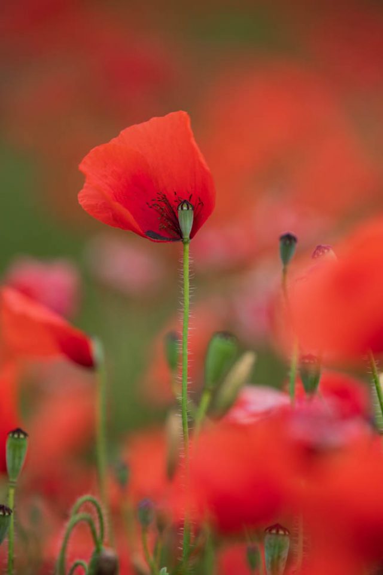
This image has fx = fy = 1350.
From the camera, how far is the surface at x=218, y=478? Give it in meters. Just the number.

0.439

Depth estimate for the flower stem located at x=185, y=386, please. Give it in meters. Just the number.

0.484

Please give distance of the green seed capsule located at x=15, y=453 from the red poppy flower located at x=149, y=178. Give it in meters. Just the number.

0.117

What's the 3D distance the surface at x=218, y=478 to the flower stem located at x=185, y=386? Give it in meters. Just the number.

0.054

Need to know if the surface at x=322, y=493 is further from the camera than the green seed capsule located at x=15, y=453.

Nope.

Need to know if the red poppy flower located at x=149, y=178 is further from the camera than the surface at x=371, y=480.

Yep.

How far is the surface at x=336, y=440 from me, looking through this camera? Give it in meters. Just the number.

0.484

